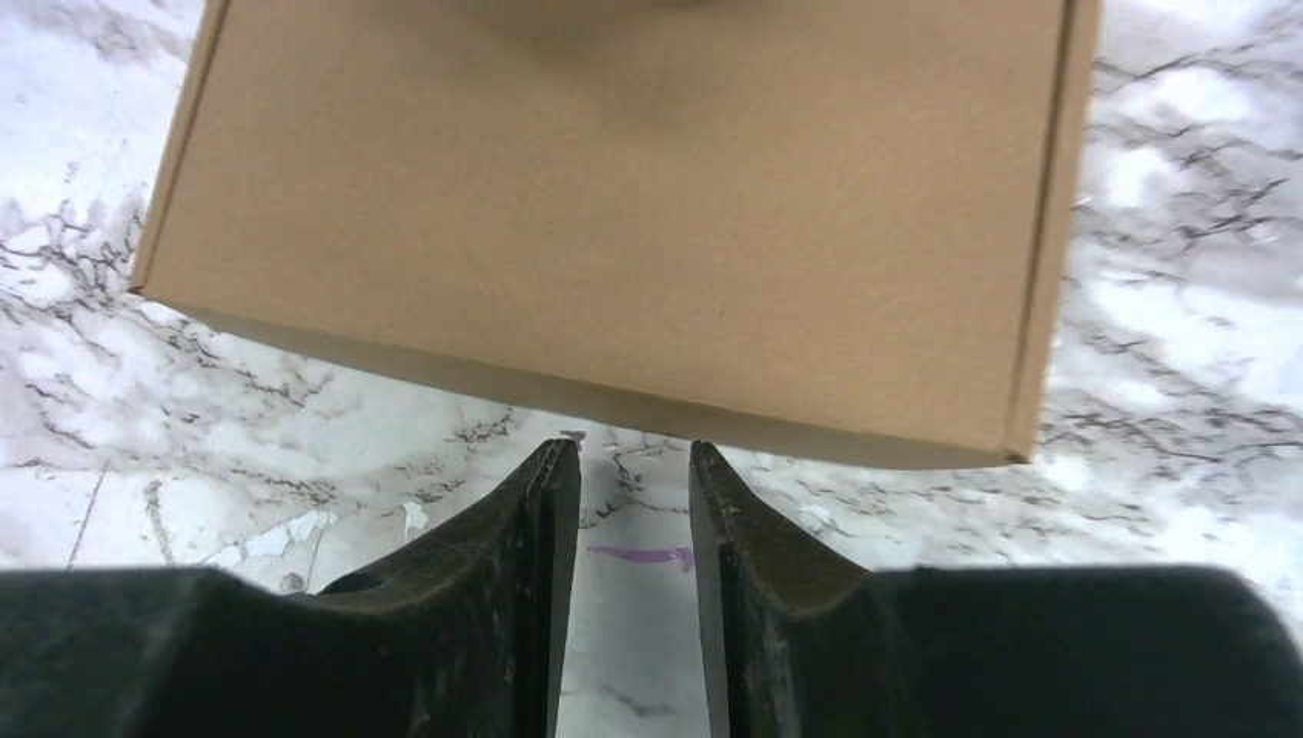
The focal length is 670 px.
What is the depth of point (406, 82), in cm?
14.9
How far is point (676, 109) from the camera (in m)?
0.140
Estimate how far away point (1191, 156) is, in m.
0.158
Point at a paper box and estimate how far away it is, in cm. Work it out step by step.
Pixel: (667, 216)
Edges: (145, 233), (1067, 233)
Span in pixels = 1067 - 145 = 922 px
Physical span: about 20.1 cm
Depth = focal length * physical span / span in pixels = 670 * 20.1 / 922 = 14.6 cm
